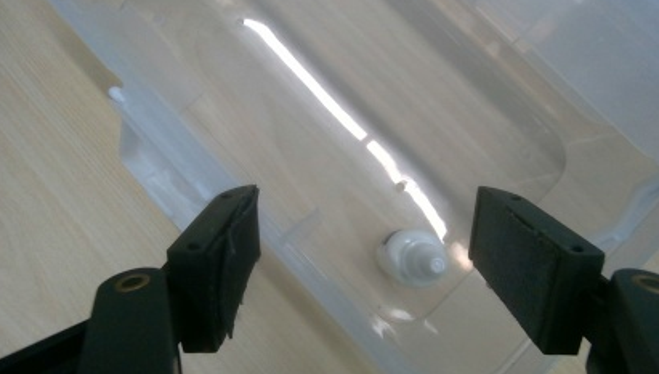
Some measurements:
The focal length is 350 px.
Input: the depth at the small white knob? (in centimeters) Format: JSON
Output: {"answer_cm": 22.8}
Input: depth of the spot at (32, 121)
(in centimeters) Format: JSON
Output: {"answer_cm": 24.1}
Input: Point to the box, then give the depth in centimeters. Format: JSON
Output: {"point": [411, 113], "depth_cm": 24.3}
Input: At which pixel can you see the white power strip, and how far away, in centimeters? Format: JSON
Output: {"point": null, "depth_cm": null}
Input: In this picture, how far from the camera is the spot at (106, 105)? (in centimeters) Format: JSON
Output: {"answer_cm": 24.3}
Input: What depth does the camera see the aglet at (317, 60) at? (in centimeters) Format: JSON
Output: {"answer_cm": null}
